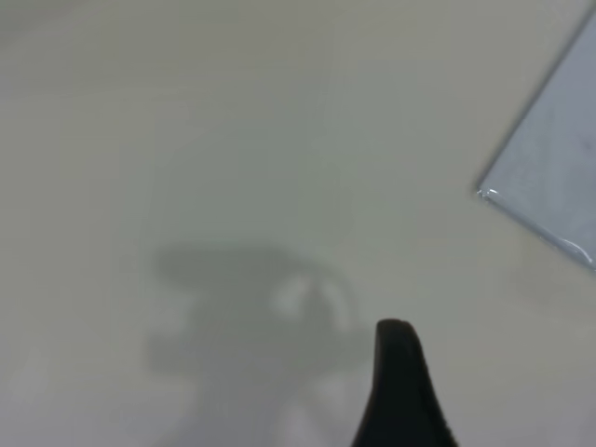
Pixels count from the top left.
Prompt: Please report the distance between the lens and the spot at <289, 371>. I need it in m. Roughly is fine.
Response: 0.42

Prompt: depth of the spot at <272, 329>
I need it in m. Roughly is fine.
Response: 0.43

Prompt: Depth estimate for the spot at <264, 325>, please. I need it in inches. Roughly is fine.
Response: 17

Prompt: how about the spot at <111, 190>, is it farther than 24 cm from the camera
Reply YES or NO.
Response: YES

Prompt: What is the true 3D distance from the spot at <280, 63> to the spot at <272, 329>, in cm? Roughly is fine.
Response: 21

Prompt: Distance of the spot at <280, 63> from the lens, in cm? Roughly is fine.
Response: 46

